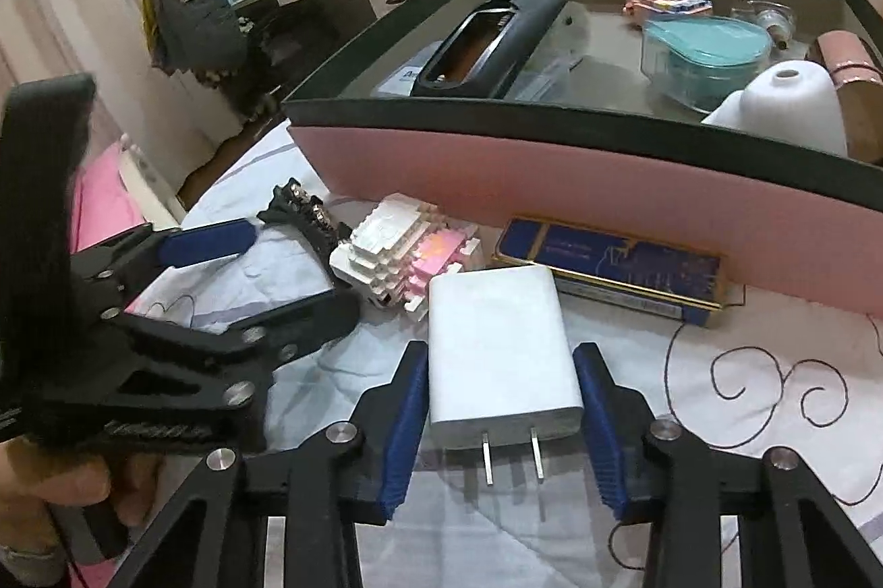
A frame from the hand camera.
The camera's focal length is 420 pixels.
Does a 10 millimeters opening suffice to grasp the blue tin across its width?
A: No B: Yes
A

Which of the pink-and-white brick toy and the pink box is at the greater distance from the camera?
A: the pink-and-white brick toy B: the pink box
A

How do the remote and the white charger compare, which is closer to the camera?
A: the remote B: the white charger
B

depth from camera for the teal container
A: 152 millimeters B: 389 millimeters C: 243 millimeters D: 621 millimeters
A

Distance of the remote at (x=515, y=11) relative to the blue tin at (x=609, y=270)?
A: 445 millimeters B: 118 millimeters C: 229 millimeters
B

